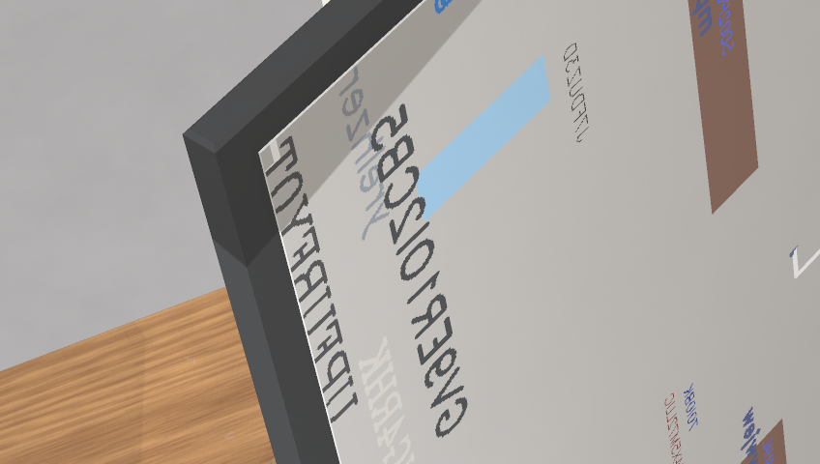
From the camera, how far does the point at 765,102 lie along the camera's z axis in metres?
0.725

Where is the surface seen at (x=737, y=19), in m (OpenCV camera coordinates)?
(0.068, -0.044, 0.699)

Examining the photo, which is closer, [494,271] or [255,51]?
[494,271]

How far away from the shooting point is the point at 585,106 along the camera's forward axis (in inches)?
26.22

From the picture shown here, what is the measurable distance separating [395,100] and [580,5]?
54 millimetres

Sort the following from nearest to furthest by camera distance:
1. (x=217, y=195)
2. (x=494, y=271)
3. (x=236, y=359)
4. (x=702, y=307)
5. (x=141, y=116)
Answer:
1. (x=217, y=195)
2. (x=494, y=271)
3. (x=702, y=307)
4. (x=236, y=359)
5. (x=141, y=116)

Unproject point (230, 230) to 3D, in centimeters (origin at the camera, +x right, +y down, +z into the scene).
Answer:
(-3.2, 0.0, 59.4)

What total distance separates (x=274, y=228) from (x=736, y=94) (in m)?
0.149

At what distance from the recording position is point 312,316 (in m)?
0.623

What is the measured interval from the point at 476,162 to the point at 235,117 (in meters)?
0.077

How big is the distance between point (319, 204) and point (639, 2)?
93 millimetres

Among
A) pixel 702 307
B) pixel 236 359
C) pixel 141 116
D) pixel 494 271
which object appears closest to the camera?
pixel 494 271

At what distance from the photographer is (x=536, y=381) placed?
2.298 feet

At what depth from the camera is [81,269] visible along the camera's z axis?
2196 mm

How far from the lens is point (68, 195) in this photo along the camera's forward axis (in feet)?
7.352

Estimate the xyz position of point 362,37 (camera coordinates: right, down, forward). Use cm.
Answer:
(-0.9, -3.5, 59.6)

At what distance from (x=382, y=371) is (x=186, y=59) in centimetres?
167.2

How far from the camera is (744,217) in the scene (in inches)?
29.17

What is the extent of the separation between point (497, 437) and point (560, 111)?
0.256 feet

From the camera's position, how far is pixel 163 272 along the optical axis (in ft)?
7.165

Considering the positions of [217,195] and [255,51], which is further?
[255,51]

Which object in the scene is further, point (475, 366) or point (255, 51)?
point (255, 51)

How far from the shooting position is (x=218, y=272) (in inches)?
85.72
